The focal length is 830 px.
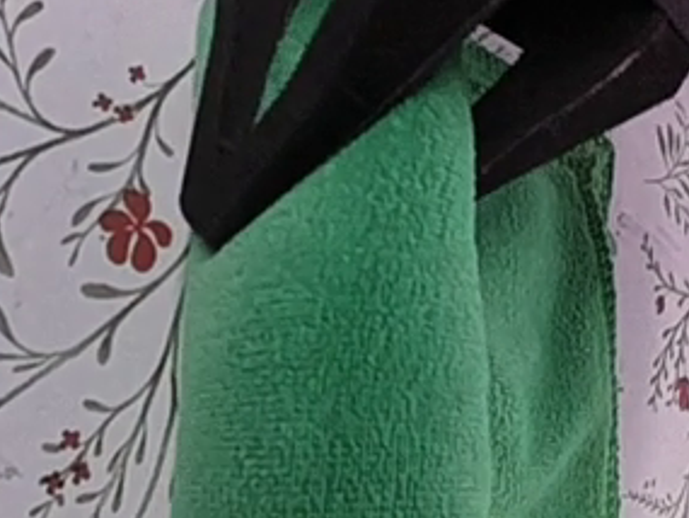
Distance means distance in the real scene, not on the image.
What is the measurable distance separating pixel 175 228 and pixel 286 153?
1.91 inches

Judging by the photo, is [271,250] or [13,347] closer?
[271,250]

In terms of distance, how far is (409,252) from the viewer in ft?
0.38

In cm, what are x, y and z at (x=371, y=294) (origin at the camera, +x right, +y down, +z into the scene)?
(0.4, 0.5, 11.3)

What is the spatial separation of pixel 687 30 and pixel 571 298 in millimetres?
91

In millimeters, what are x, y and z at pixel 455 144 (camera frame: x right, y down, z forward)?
(17, -17, 123)

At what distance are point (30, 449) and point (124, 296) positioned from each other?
3.5cm

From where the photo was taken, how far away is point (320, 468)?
0.348ft

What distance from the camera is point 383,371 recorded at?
11.0cm

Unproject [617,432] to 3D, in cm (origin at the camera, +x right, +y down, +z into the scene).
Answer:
(8.1, 5.0, 22.9)

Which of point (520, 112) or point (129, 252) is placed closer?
point (520, 112)

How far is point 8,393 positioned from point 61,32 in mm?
74

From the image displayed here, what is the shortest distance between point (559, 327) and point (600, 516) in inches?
2.00

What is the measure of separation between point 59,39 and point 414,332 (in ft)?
0.32

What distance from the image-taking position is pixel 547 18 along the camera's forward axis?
0.14m

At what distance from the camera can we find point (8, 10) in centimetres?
15.1

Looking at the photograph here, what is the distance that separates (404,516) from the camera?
10.6 centimetres

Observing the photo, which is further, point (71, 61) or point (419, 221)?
point (71, 61)

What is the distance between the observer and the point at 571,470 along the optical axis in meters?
0.20

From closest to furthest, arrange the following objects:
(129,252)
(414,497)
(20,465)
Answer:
(414,497), (20,465), (129,252)

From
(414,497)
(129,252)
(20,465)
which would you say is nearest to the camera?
(414,497)

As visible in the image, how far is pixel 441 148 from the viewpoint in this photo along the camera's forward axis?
121mm

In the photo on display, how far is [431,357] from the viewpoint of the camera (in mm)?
112
